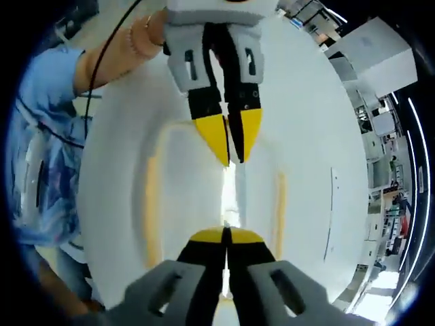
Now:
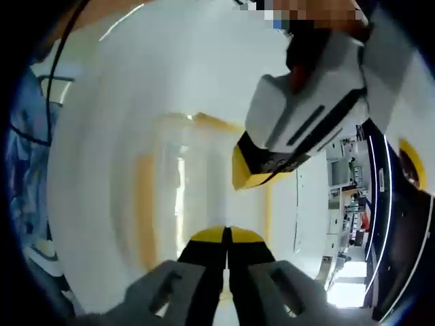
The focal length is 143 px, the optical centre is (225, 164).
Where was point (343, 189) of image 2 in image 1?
[384, 191]
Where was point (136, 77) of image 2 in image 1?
[151, 89]
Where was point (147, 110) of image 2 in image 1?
[163, 117]
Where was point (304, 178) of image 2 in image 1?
[340, 179]
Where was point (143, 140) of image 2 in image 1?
[159, 144]
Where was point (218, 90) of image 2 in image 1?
hidden
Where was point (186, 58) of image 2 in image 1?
hidden
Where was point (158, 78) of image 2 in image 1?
[172, 87]
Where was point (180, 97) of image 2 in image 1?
hidden
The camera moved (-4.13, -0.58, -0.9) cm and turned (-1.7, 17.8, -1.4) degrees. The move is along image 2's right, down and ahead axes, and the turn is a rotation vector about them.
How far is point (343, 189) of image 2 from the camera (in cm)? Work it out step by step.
Same point in image 1: (384, 191)
Lens distortion: too large to triangulate
Depth by eye ≈ 165.9 cm
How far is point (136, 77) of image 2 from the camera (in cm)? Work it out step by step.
Same point in image 1: (151, 89)
Lens distortion: too large to triangulate
Depth by eye ≈ 15.0 cm
